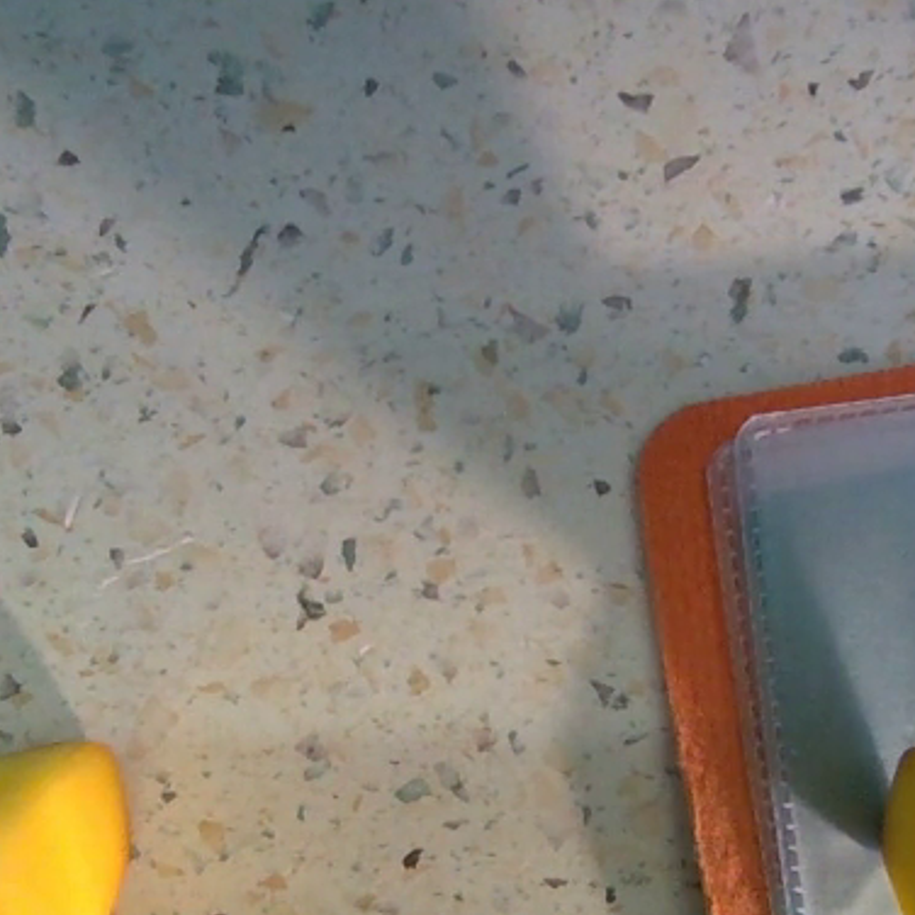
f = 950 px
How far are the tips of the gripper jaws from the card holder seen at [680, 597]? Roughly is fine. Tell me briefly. The card holder seen at [680, 597] is located 3 centimeters from the end effector's fingertips.
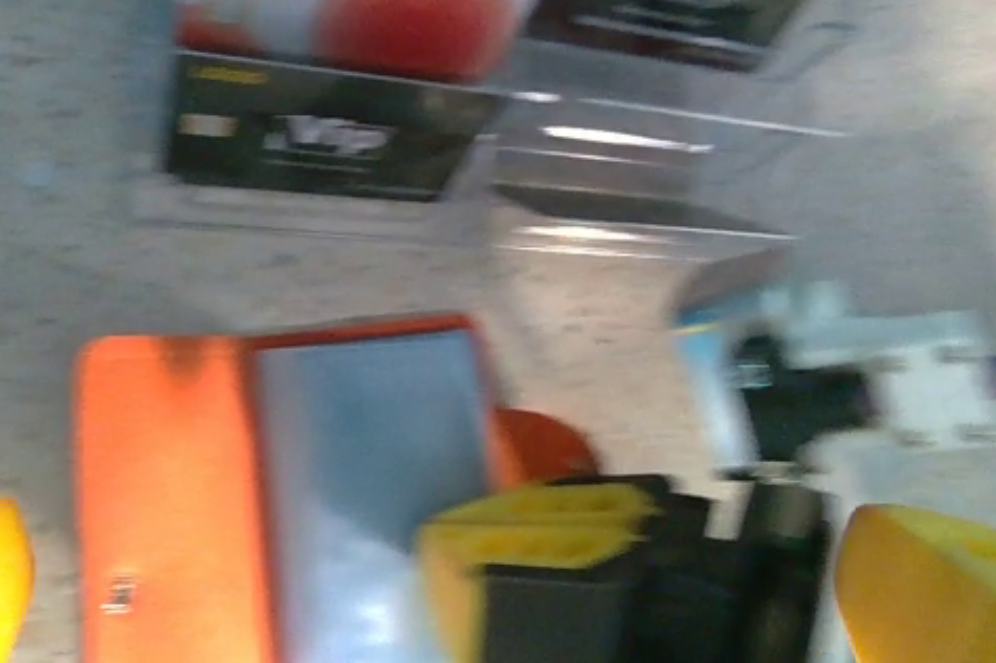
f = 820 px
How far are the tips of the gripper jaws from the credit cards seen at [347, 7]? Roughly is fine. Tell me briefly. The credit cards seen at [347, 7] is located 15 centimeters from the end effector's fingertips.
